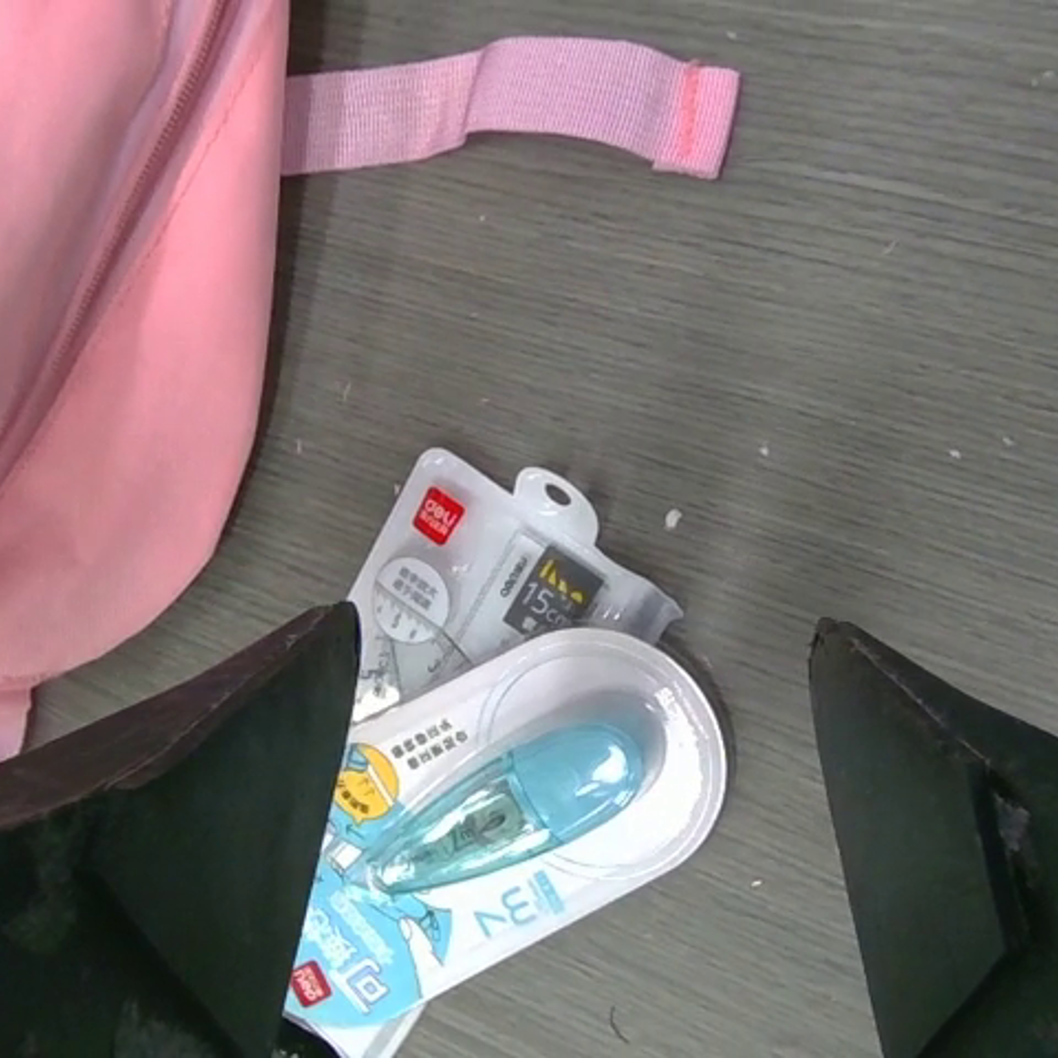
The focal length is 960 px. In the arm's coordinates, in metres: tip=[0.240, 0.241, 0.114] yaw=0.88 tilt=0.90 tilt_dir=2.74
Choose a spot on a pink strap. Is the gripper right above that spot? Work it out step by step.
Pink strap: at (640, 100)
Going straight down, the gripper lands at: (717, 588)
Gap right in the picture ≈ -0.019 m
Gap up in the picture ≈ 0.124 m
Picture right, in the arm's axes = (cos(yaw), sin(yaw)) = (cos(0.88), sin(0.88)) = (0.637, 0.771)
Picture up, in the arm's axes = (-sin(yaw), cos(yaw)) = (-0.771, 0.637)
Move = gap right × picture right + gap up × picture up = -0.019 × (0.637, 0.771) + 0.124 × (-0.771, 0.637) = (-0.108, 0.064) m
New position = tip + move = (0.240, 0.241) + (-0.108, 0.064) = (0.132, 0.305) m
Length of the move = √((-0.108)² + 0.064²) = 0.126 m
Lined up (within 0.02 m)? 0.126 ≥ 0.02, so no
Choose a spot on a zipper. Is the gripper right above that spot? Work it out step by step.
Zipper: at (23, 419)
Going straight down, the gripper lands at: (717, 588)
Gap right in the picture ≈ -0.163 m
Gap up in the picture ≈ 0.042 m
Picture right, in the arm's axes = (cos(yaw), sin(yaw)) = (cos(0.88), sin(0.88)) = (0.637, 0.771)
Picture up, in the arm's axes = (-sin(yaw), cos(yaw)) = (-0.771, 0.637)
Move = gap right × picture right + gap up × picture up = -0.163 × (0.637, 0.771) + 0.042 × (-0.771, 0.637) = (-0.136, -0.099) m
New position = tip + move = (0.240, 0.241) + (-0.136, -0.099) = (0.104, 0.142) m
Length of the move = √((-0.136)² + (-0.099)²) = 0.168 m
Lined up (within 0.02 m)? 0.168 ≥ 0.02, so no
